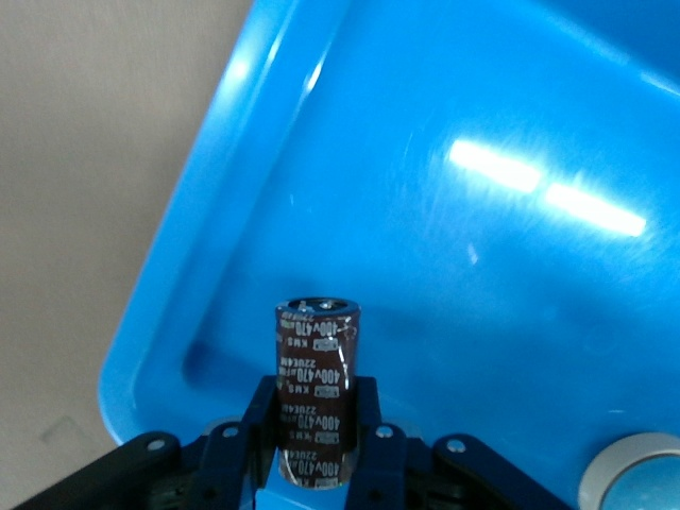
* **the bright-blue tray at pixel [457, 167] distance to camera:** 17 cm
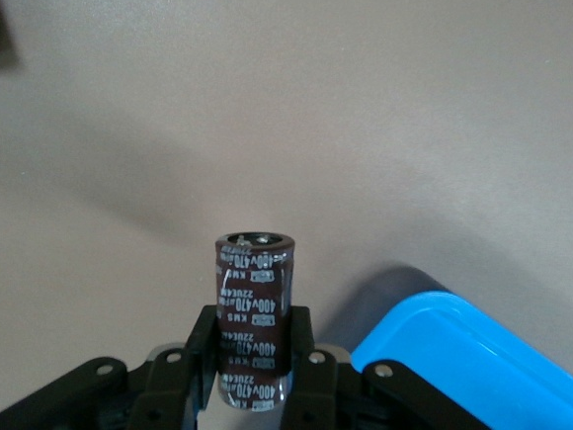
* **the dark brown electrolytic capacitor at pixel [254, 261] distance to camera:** 13 cm
